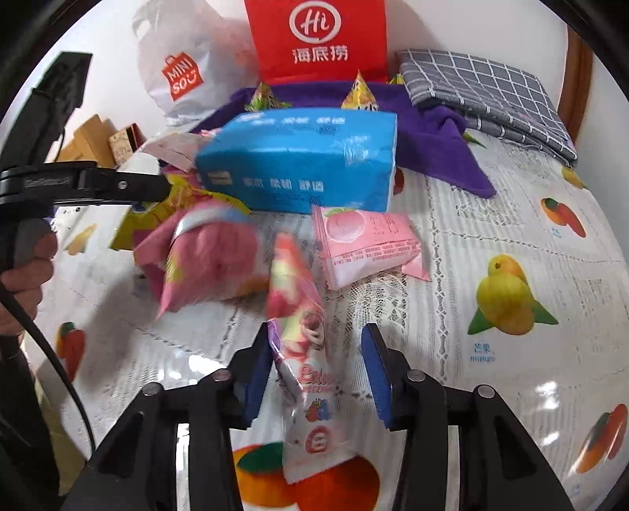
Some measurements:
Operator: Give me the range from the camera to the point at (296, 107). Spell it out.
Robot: Three hundred thirty millimetres.
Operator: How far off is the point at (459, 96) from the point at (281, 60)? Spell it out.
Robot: Three hundred two millimetres.
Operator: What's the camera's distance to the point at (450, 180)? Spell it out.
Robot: One hundred ninety-four millimetres.
